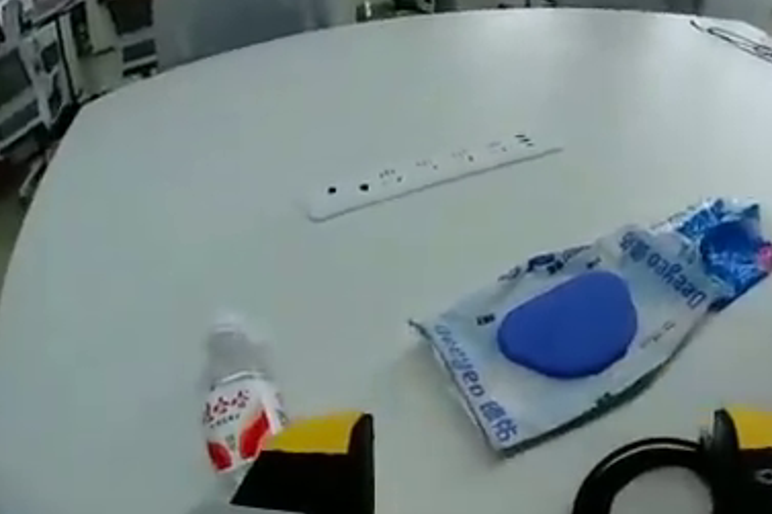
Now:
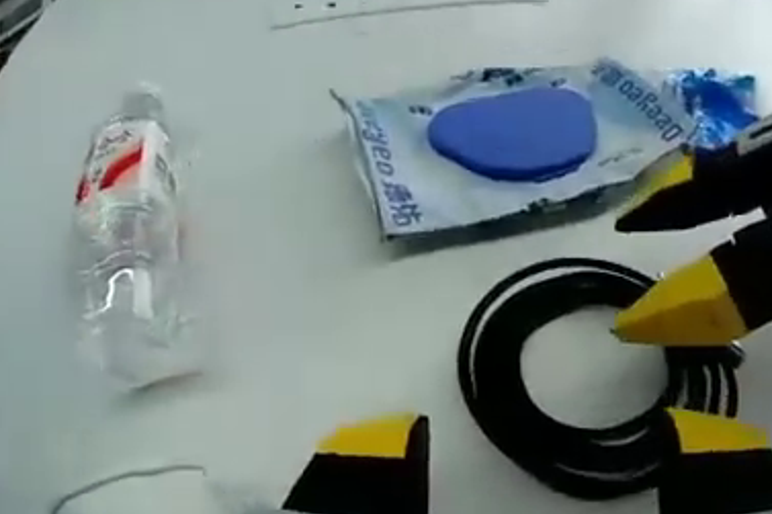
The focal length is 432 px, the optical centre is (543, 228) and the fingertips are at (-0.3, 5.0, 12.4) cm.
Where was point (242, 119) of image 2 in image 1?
[320, 340]
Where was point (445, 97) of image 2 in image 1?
[501, 299]
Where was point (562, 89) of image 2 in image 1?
[598, 271]
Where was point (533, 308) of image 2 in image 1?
[614, 477]
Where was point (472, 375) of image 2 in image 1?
out of view
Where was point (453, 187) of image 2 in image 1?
[533, 394]
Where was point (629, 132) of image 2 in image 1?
[661, 307]
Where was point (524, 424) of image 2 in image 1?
out of view
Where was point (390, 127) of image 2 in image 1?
[468, 346]
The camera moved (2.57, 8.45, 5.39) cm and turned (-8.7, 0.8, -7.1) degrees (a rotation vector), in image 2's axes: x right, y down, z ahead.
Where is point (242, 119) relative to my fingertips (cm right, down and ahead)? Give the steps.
Match in image 1: (320, 340)
Lens distortion: too large to triangulate
Estimated depth ~ 21.9 cm
Right of the camera ~ -19.1 cm
Down from the camera ~ -6.9 cm
From the fingertips = (right, down, depth) - fingertips = (-19.1, -6.9, 21.9) - (-0.3, 5.0, 12.4) = (-18.8, -11.9, 9.5) cm
Between the fingers? no
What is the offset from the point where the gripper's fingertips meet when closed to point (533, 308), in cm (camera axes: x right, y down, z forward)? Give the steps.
Match in image 1: (614, 477)
Lens distortion: too large to triangulate
Estimated depth ~ 18.9 cm
Right of the camera = (x - centre x) * depth / focal length = (533 - 543) * 18.9 / 432 = -0.4 cm
Down from the camera = (y - centre y) * depth / focal length = (308 - 228) * 18.9 / 432 = 3.5 cm
From the fingertips = (right, down, depth) - fingertips = (-0.4, 3.5, 18.9) - (-0.3, 5.0, 12.4) = (-0.1, -1.5, 6.5) cm
Between the fingers? no
